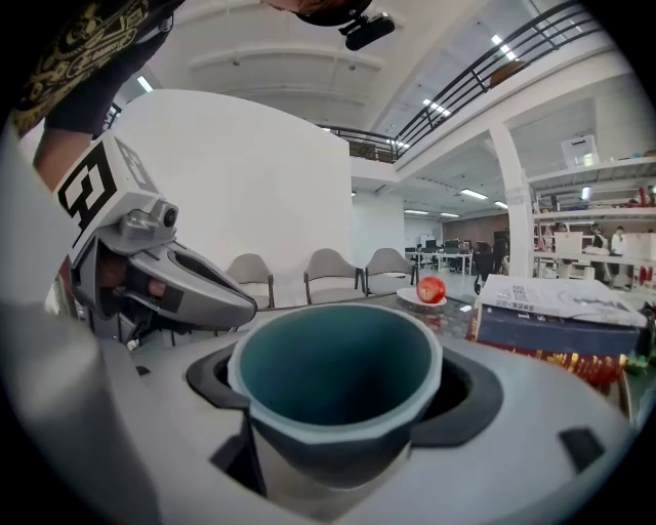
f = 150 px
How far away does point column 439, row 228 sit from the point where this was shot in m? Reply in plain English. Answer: Roughly 5.76 meters from the viewpoint.
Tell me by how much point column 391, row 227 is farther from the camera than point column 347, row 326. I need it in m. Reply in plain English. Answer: 4.67 meters, approximately.
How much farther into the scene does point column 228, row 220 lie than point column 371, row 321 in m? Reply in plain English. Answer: Around 1.19 meters, I think.
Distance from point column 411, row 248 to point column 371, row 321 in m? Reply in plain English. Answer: Around 6.60 meters.
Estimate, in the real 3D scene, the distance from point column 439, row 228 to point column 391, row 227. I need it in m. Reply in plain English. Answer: 2.88 meters
